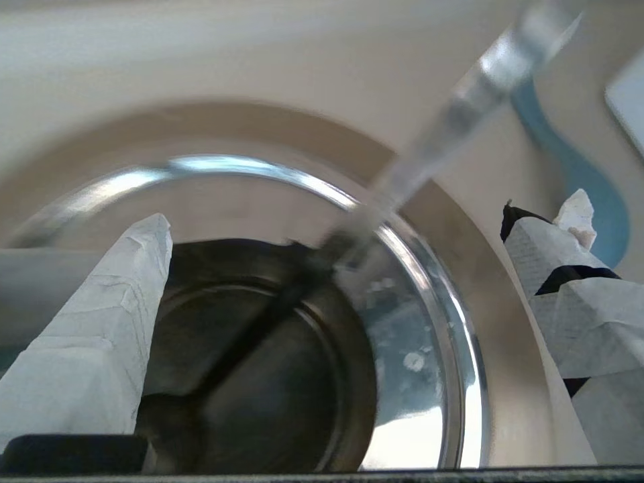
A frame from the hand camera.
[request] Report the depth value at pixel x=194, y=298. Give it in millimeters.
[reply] 204
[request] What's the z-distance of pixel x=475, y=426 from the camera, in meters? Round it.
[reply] 0.21
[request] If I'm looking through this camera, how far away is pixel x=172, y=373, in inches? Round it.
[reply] 8
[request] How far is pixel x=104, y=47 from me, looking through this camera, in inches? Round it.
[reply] 9
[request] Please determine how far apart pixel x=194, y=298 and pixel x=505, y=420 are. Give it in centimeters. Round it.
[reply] 16
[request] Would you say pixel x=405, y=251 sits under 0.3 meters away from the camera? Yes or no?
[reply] Yes
